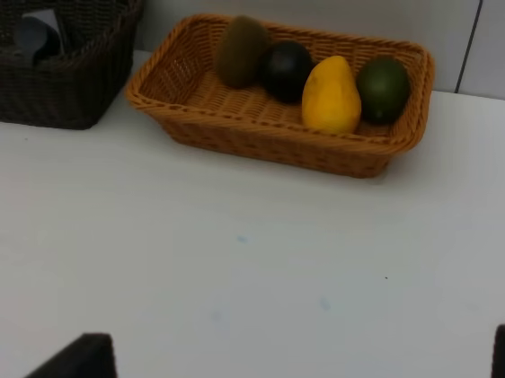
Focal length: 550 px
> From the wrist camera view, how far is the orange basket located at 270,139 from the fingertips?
437 millimetres.
